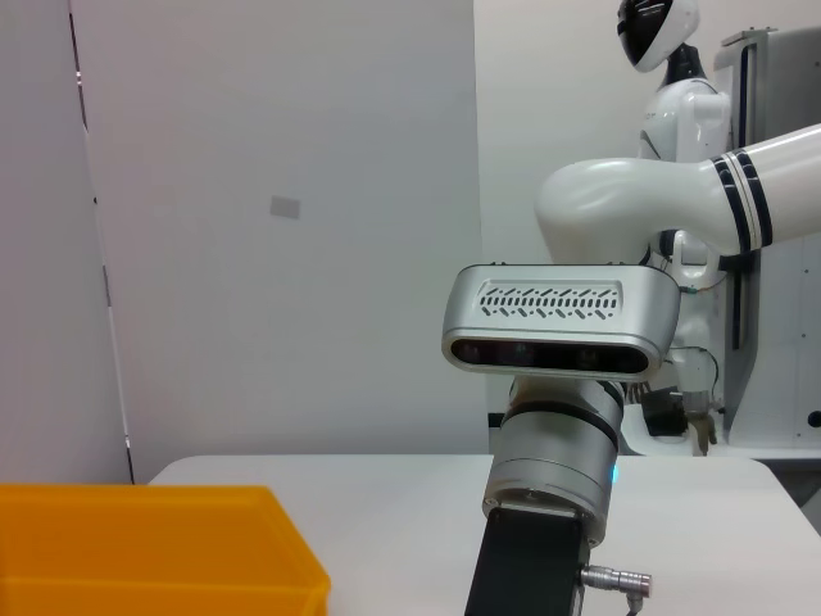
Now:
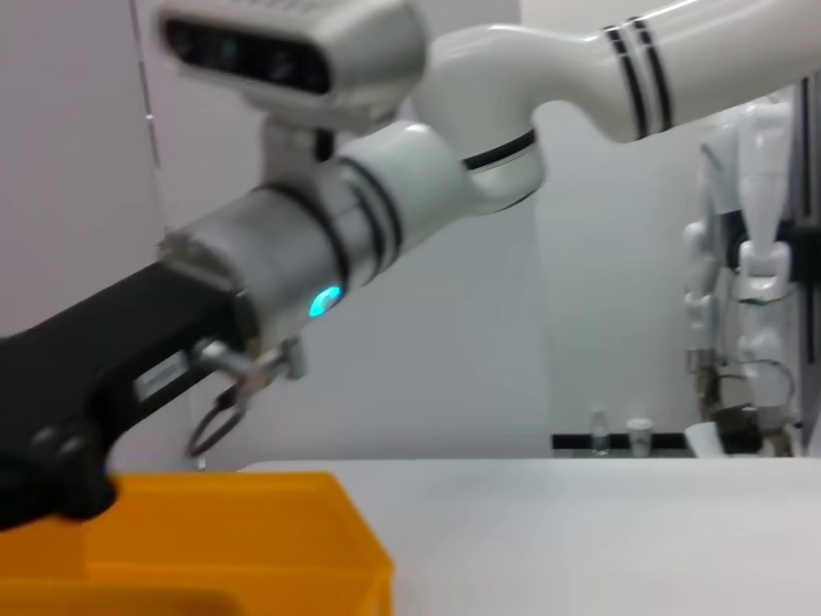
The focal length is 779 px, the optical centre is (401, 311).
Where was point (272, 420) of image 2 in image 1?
[204, 410]
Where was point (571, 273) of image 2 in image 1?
[509, 254]
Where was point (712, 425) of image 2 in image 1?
[639, 408]
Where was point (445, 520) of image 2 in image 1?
[382, 521]
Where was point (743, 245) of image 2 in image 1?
[677, 234]
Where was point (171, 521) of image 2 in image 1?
[92, 535]
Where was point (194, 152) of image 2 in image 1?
[124, 126]
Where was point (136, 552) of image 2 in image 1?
[54, 566]
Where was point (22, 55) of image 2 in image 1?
out of view
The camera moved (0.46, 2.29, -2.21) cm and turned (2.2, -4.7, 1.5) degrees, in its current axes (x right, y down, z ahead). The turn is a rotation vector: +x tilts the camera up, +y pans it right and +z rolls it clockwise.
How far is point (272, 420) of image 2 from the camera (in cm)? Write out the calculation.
Match in image 1: (204, 410)
Lens distortion: small
Without the rotation = (204, 410) rotated by (-2.2, 4.7, -1.5) degrees = (273, 443)
Disparity in y = 443 - 420 = 23 px
Pixels from centre = 443 - 311 = 132 px
Depth = (focal length * move down - pixels from centre * move ahead) / disparity = (779 * 2.29 - 132 * (-2.21)) / 23 = (1783.91 - (-291.72)) / 23 = 2075.63 / 23 = 90.2 cm
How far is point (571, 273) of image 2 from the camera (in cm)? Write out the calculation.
Match in image 1: (509, 254)
Lens distortion: small
Without the rotation = (509, 254) rotated by (-2.2, 4.7, -1.5) degrees = (574, 280)
Disparity in y = 280 - 273 = 7 px, too small to triangulate
Depth: about 285.3 cm
